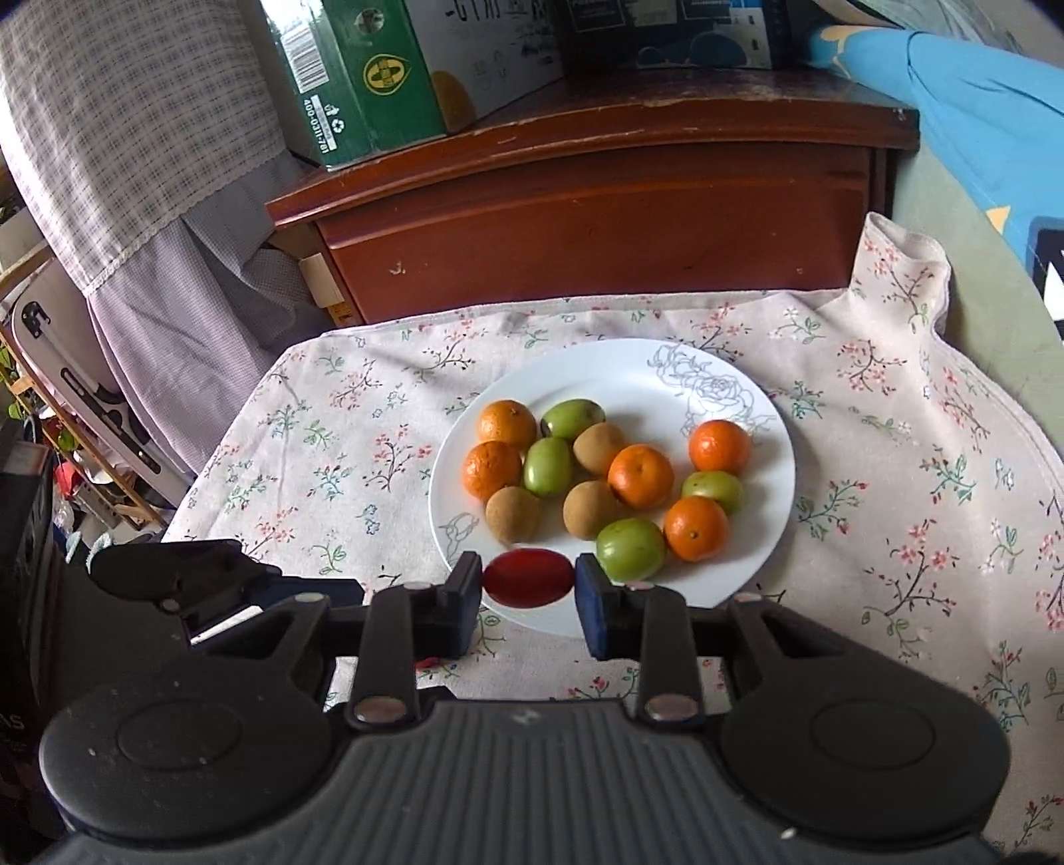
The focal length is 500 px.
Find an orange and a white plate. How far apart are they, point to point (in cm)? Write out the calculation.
Orange: at (640, 476), depth: about 23.9 cm
White plate: at (656, 388), depth: about 30.6 cm
Gap across the image: about 5.7 cm
Depth gap = 30.6 - 23.9 = 6.7 cm
Straight-line distance = sqrt(gap across the image^2 + depth gap^2) = sqrt(5.7^2 + 6.7^2) = 8.8 cm
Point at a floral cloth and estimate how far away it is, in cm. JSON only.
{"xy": [922, 541], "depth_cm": 19.4}
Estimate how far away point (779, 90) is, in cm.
23.0
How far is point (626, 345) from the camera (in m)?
0.326
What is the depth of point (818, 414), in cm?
25.5
